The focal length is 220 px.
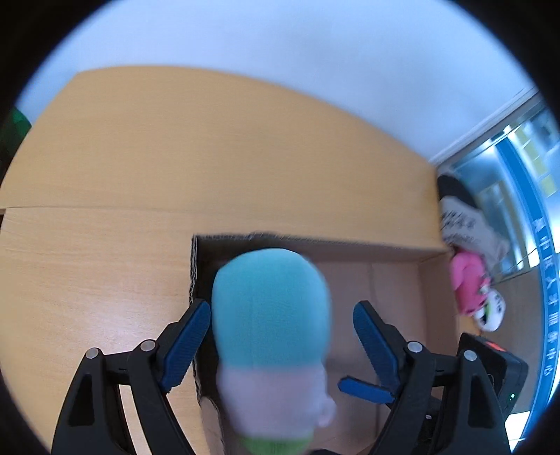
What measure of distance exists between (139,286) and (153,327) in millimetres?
46

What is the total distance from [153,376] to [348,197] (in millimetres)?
381

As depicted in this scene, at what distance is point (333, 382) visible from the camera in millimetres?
234

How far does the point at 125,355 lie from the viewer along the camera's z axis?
61 millimetres

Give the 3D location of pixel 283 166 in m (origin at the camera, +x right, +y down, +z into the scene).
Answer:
(0.005, -0.119, 0.332)

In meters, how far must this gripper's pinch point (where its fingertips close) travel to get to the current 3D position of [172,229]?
0.162

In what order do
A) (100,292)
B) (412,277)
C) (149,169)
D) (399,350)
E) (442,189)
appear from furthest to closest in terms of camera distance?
(442,189) > (412,277) > (149,169) > (100,292) > (399,350)

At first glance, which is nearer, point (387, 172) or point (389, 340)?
point (389, 340)

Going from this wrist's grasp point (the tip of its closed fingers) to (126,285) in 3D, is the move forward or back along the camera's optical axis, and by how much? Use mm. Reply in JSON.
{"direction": "forward", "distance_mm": 53}

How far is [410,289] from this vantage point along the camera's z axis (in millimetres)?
348

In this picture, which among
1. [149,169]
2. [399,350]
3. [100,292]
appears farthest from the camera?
[149,169]

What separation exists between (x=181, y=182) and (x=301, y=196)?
0.175 meters

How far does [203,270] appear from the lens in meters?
0.221

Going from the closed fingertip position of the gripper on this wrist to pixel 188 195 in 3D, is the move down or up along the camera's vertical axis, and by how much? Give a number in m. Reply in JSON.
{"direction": "up", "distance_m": 0.091}

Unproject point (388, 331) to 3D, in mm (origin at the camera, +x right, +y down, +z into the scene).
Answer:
(48, 39, 80)

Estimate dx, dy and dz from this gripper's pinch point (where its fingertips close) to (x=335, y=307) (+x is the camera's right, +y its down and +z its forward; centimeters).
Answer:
(7.6, 5.4, 14.5)

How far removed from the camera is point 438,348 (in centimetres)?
30.1

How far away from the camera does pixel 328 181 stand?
366 millimetres

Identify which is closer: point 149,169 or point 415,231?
point 149,169

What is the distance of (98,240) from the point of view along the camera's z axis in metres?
0.182

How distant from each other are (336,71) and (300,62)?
9.7cm

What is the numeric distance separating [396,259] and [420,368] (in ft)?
1.046

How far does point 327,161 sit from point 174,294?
0.345 metres

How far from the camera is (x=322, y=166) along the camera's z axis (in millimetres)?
376

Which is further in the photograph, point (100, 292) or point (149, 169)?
point (149, 169)

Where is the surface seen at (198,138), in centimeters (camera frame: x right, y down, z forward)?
(-12.4, -15.7, 28.6)

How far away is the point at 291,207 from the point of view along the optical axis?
1.006 ft
